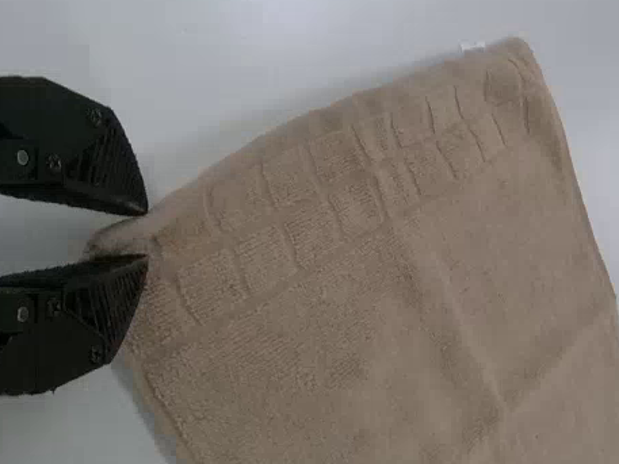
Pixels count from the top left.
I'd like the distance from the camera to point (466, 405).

Roughly 12.2 inches from the viewpoint.

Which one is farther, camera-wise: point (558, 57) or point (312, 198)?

The more distant is point (558, 57).

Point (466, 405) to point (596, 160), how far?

Somewhere around 9.4 inches.

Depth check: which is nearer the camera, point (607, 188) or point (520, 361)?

Looks like point (520, 361).

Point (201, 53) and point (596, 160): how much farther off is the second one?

Estimated 7.0 inches.

